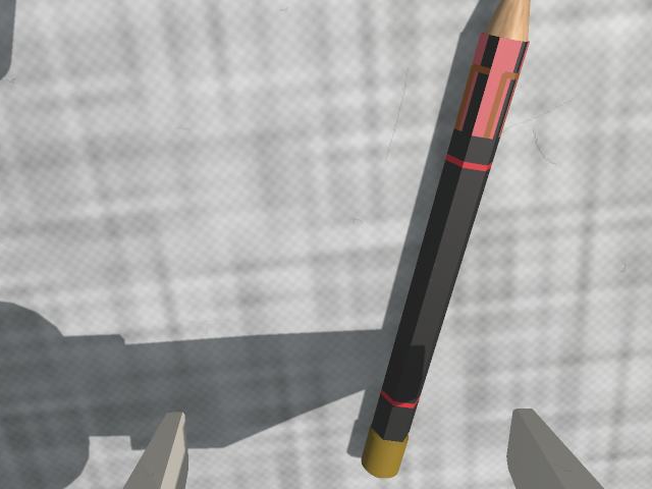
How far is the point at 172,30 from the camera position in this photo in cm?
12.8

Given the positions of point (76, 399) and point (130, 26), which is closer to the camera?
point (130, 26)

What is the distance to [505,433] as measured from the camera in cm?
17.6

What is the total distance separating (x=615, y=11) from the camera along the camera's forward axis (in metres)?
0.13

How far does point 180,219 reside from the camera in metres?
0.14

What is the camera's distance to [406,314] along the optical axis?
15.1cm

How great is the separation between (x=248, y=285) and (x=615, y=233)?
86 mm

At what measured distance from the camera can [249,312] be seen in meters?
0.15

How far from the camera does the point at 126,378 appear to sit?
16.1cm

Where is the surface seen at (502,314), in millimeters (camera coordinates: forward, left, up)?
(160, -43, -17)

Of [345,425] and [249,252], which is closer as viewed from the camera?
[249,252]

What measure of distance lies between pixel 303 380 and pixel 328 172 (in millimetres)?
55

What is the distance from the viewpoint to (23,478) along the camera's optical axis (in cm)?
17.1

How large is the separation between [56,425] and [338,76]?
0.11 metres

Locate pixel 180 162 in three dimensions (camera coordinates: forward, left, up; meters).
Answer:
(0.139, 0.031, 0.018)

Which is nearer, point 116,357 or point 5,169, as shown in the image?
point 5,169

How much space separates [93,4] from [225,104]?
0.03 metres
